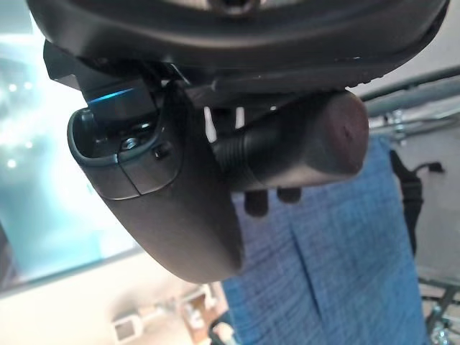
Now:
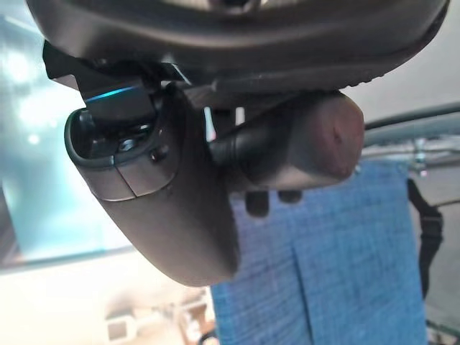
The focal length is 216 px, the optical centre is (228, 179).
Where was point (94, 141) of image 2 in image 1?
on the gripper
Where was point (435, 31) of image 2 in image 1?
on the gripper
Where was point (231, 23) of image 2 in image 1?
on the gripper
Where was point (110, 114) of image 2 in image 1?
on the gripper
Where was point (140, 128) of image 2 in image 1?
on the gripper
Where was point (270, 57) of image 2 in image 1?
on the gripper
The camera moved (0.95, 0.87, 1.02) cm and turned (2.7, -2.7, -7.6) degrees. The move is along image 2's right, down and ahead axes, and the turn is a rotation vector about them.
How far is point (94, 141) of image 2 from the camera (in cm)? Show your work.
Match in image 1: it moves with the camera, so can't triangulate
Depth ≈ 6.0 cm
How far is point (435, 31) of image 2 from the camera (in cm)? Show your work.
Match in image 1: it moves with the camera, so can't triangulate
Depth ≈ 5.6 cm
